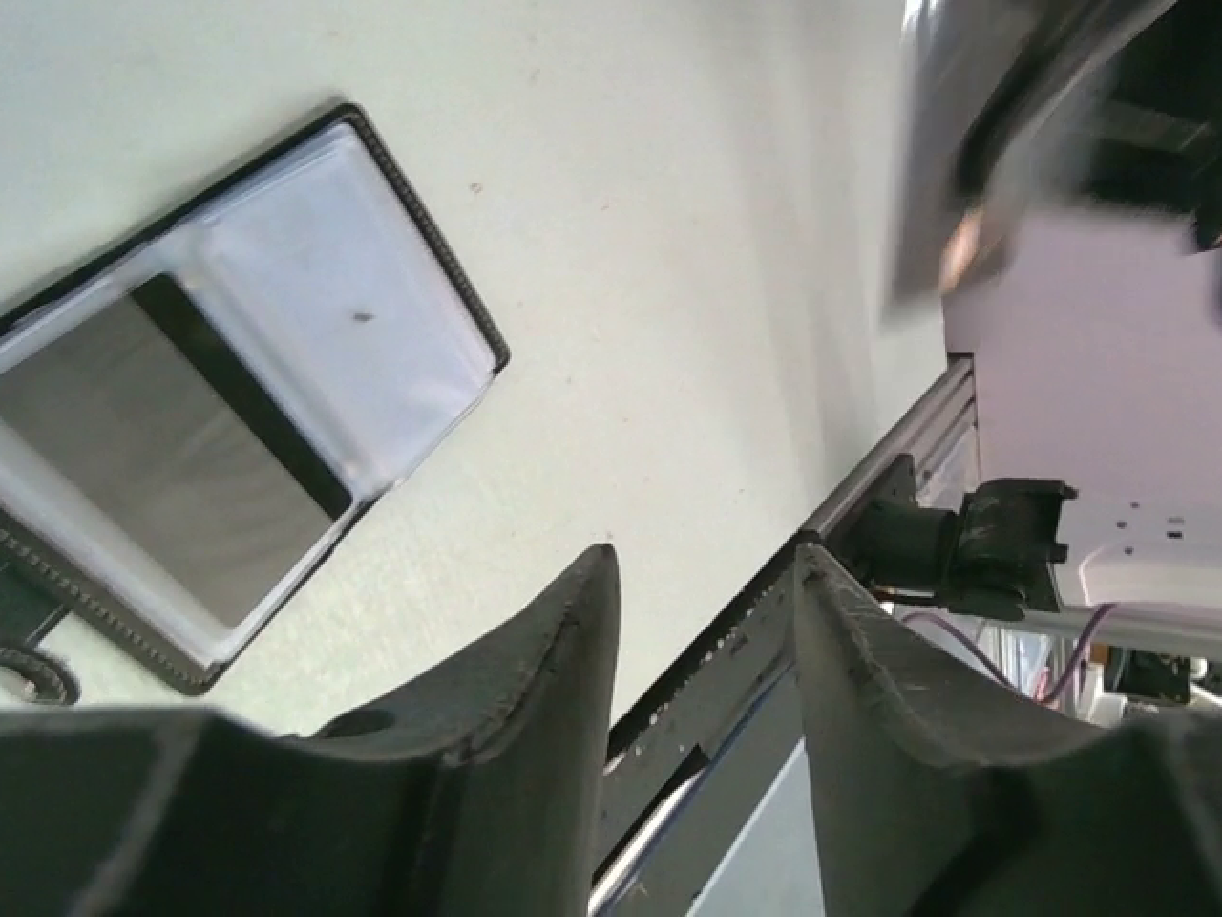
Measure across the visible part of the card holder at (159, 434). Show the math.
Actual span ~ 16.1 cm
Opposite edges: (8, 563), (463, 274)
Span in pixels = sqrt((463 - 8)**2 + (563 - 274)**2) = 539 px
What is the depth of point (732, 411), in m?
0.47
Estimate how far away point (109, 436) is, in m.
0.21
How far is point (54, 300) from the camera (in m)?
0.20
